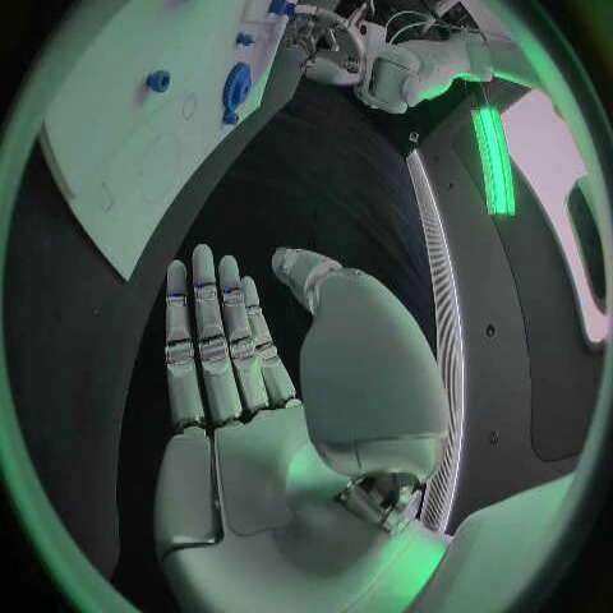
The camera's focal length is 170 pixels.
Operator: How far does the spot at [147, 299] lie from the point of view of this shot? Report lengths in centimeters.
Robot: 20.9 centimeters
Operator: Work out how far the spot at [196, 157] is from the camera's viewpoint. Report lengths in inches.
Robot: 7.3 inches
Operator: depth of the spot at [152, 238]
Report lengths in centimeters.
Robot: 17.8 centimeters
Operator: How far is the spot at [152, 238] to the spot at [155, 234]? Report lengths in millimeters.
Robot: 6 millimeters
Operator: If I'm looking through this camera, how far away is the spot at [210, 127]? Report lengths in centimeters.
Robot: 17.5 centimeters
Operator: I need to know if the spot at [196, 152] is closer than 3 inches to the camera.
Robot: no
